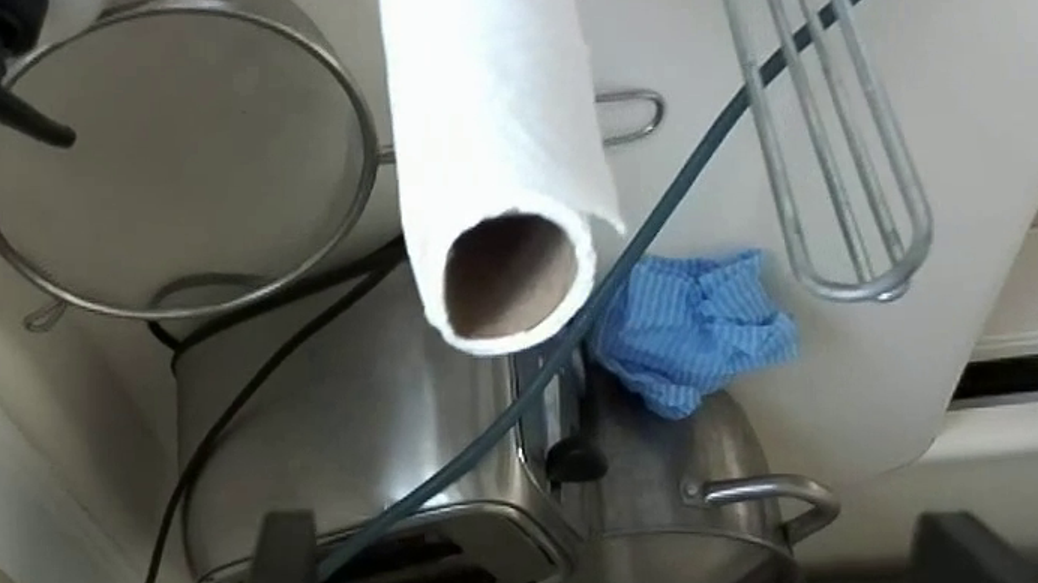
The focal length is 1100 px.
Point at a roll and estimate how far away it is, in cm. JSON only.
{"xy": [510, 198], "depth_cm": 26.0}
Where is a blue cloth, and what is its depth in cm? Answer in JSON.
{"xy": [696, 328], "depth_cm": 69.2}
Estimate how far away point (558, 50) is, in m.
0.29
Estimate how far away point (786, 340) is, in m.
0.70
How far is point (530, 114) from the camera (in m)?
0.27
